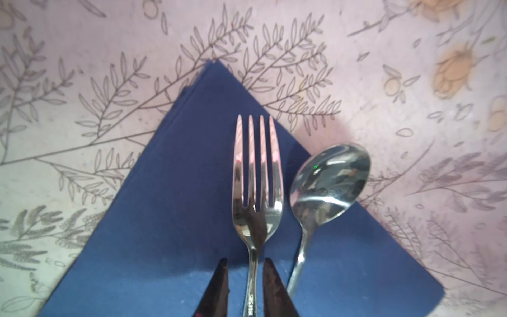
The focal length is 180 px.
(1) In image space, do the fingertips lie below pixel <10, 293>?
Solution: No
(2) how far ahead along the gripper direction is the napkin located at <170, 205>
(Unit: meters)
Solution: 0.011 m
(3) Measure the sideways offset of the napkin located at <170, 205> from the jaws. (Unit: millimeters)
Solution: Left: 37 mm
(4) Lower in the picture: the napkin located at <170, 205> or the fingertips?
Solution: The fingertips
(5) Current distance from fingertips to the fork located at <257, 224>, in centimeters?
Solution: 2.7 cm
